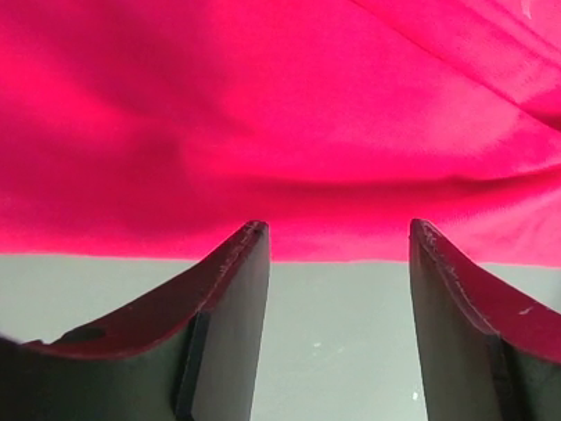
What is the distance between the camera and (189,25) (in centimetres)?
13.7

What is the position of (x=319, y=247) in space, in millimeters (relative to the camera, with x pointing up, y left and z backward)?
(-14, -15, -206)

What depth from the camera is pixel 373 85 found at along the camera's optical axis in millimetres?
180

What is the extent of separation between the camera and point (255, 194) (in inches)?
7.12

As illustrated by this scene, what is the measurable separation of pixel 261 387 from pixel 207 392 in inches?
7.33

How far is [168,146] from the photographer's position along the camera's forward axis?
155 mm

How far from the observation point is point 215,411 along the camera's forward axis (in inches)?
3.66

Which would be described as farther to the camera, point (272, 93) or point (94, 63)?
point (272, 93)

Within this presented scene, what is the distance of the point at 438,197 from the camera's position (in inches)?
9.32

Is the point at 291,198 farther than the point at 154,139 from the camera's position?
Yes

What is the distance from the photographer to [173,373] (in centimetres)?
7.1

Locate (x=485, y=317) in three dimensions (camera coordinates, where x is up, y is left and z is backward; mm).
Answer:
(-16, -31, -81)

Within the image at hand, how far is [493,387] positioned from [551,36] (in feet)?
0.64

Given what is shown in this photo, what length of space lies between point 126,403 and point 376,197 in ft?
0.55

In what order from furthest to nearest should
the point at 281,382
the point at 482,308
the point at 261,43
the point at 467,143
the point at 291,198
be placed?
1. the point at 281,382
2. the point at 467,143
3. the point at 291,198
4. the point at 261,43
5. the point at 482,308

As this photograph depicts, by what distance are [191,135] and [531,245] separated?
234 mm

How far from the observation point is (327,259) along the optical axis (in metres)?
0.22

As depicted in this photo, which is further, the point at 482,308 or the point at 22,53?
the point at 22,53

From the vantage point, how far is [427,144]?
213 millimetres

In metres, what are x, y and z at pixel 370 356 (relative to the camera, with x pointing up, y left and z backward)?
(-0.081, -0.051, -0.306)

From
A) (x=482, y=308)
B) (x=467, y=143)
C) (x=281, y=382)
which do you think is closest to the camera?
(x=482, y=308)

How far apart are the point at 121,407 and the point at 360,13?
0.14m

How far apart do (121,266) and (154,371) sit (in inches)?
4.70
